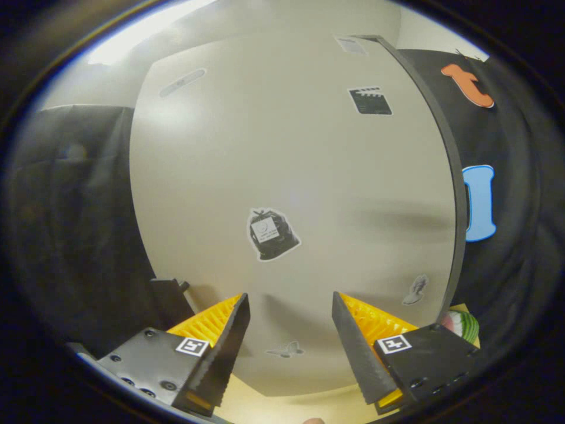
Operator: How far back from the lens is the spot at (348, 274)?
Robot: About 13.9 centimeters
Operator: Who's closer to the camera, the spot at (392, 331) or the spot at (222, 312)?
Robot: The spot at (392, 331)
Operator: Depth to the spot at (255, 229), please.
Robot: About 14.7 centimeters
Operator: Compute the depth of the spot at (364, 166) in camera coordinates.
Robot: About 12.9 centimeters
